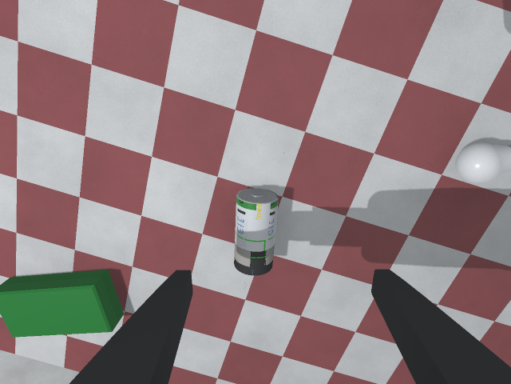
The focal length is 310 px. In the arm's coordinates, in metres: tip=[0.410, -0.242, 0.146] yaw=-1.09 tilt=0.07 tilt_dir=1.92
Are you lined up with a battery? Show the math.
Battery: pixel (255, 230)
Where the gripper would land: (281, 228)
Error right in the image ≈ -0.015 m
Error up in the image ≈ 0.011 m
Image right, in the arm's axes = (cos(yaw), sin(yaw)) = (cos(-1.09), sin(-1.09)) = (0.462, -0.887)
Image up, in the arm's axes = (-sin(yaw), cos(yaw)) = (0.887, 0.462)
Move = error right * image right + error up * image up = -0.015 * (0.462, -0.887) + 0.011 * (0.887, 0.462) = (0.003, 0.018) m
Target = tip + move = (0.410, -0.242) + (0.003, 0.018) = (0.413, -0.224) m
Distance to move = sqrt(0.003^2 + 0.018^2) = 0.018 m
Lined up (within 0.02 m)? 0.018 < 0.02, so yes
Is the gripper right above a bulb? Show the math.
Bulb: pixel (483, 162)
Where the gripper would land: (281, 228)
Error right in the image ≈ 0.106 m
Error up in the image ≈ 0.054 m
Image right, in the arm's axes = (cos(yaw), sin(yaw)) = (cos(-1.09), sin(-1.09)) = (0.462, -0.887)
Image up, in the arm's axes = (-sin(yaw), cos(yaw)) = (0.887, 0.462)
Move = error right * image right + error up * image up = 0.106 * (0.462, -0.887) + 0.054 * (0.887, 0.462) = (0.097, -0.069) m
Target = tip + move = (0.410, -0.242) + (0.097, -0.069) = (0.507, -0.311) m
Distance to move = sqrt(0.097^2 + (-0.069)^2) = 0.119 m
Lined up (within 0.02 m)? 0.119 >= 0.02, so no
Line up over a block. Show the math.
Block: pixel (60, 304)
Where the gripper would land: (281, 228)
Error right in the image ≈ -0.157 m
Error up in the image ≈ -0.056 m
Image right, in the arm's axes = (cos(yaw), sin(yaw)) = (cos(-1.09), sin(-1.09)) = (0.462, -0.887)
Image up, in the arm's axes = (-sin(yaw), cos(yaw)) = (0.887, 0.462)
Move = error right * image right + error up * image up = -0.157 * (0.462, -0.887) + (-0.056) * (0.887, 0.462) = (-0.122, 0.113) m
Target = tip + move = (0.410, -0.242) + (-0.122, 0.113) = (0.288, -0.129) m
Distance to move = sqrt((-0.122)^2 + 0.113^2) = 0.166 m
Lined up before the move (within 0.02 m)? 0.166 >= 0.02, so no
